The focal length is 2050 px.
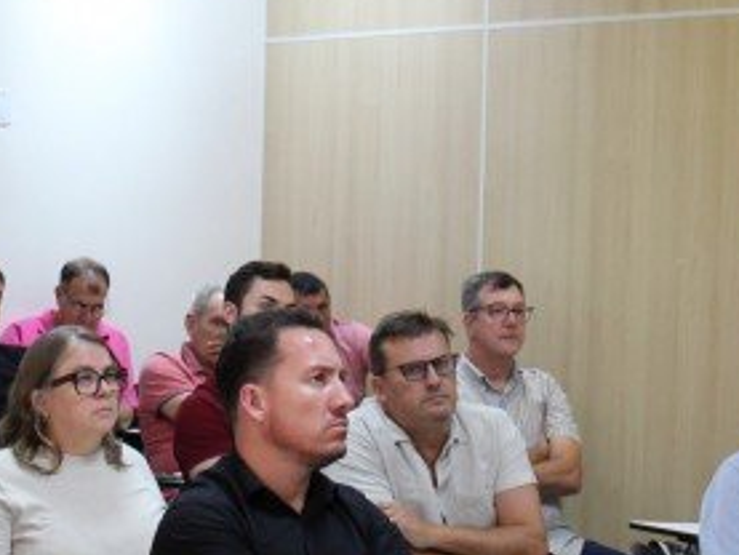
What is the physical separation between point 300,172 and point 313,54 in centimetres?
53

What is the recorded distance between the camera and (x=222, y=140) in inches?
362

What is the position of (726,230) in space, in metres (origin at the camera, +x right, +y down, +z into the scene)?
(1.28, -0.17, 7.39)

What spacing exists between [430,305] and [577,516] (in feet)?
3.84

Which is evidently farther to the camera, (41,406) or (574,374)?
(574,374)

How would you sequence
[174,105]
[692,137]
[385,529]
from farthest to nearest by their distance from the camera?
1. [174,105]
2. [692,137]
3. [385,529]

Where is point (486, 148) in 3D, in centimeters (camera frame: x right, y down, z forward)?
(48, -53, 833)

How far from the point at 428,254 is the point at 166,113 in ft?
4.43

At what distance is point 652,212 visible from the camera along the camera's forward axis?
7.66 meters

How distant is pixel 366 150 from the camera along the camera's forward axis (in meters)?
8.85

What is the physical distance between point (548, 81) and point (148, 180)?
6.21 ft

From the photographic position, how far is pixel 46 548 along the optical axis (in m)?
4.59

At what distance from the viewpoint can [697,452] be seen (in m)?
7.48

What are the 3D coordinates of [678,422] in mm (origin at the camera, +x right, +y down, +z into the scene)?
(1127, 529, 7546)

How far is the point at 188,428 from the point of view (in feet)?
21.1

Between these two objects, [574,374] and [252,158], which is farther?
[252,158]

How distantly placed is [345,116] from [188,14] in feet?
2.74

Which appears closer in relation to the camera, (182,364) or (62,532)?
(62,532)

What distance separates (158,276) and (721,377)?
2686mm

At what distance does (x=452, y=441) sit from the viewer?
567cm

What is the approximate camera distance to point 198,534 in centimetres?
364

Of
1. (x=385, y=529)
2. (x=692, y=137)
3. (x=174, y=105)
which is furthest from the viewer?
(x=174, y=105)

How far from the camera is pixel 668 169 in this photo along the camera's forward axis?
7.61 meters
